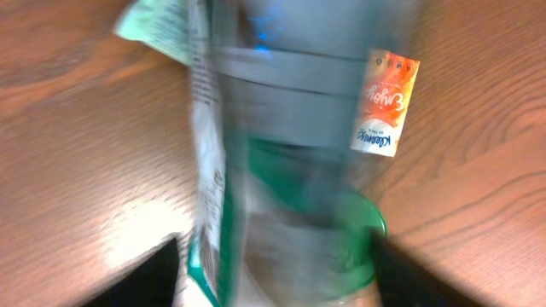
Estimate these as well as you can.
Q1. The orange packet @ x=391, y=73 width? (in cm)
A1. 4 cm

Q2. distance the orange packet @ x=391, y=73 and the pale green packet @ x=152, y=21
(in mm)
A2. 157 mm

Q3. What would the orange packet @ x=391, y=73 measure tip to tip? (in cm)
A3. 7 cm

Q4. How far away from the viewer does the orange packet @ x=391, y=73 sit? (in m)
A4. 0.19 m

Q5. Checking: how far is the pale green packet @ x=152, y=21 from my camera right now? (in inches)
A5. 6 in

